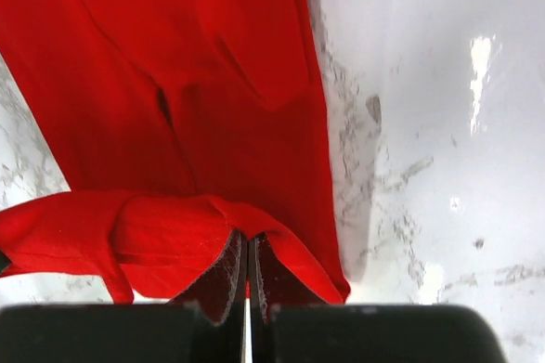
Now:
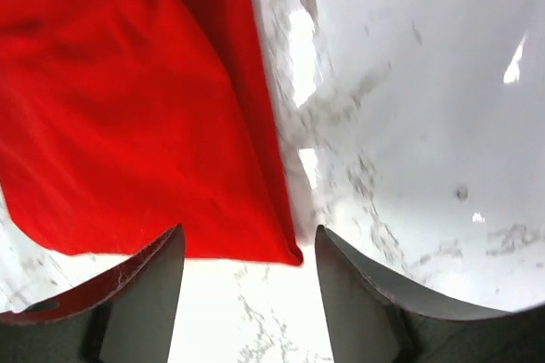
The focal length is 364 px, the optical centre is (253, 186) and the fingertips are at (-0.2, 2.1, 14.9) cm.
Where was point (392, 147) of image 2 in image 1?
[430, 210]
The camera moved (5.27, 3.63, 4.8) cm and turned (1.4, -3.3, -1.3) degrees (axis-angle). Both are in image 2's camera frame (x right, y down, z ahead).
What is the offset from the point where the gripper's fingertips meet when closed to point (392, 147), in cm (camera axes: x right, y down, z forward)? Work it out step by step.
Same point in image 1: (430, 210)
Lens distortion: small
Corrected for the turn = (430, 210) rotated by (-1.4, 3.3, 1.3) degrees = (456, 224)
Shift in y = 224 − 147 = 77 px
Pixels from centre = 224 − 186 = 38 px
Depth = (focal length × move down − pixels from centre × move ahead) / shift = (364 × 3.63 − 38 × 4.8) / 77 = (1321.32 − 182.4) / 77 = 1138.92 / 77 = 14.8 cm
Right of the camera = (x − centre x) × depth / focal length = (392 − 253) × 14.8 / 364 = 5.7 cm
Down from the camera = (y − centre y) × depth / focal length = (147 − 186) × 14.8 / 364 = -1.6 cm
From the fingertips = (right, down, depth) − fingertips = (5.7, -1.6, 14.8) − (-0.2, 2.1, 14.9) = (5.9, -3.7, -0.1) cm
Is that point where the fingertips would close? no
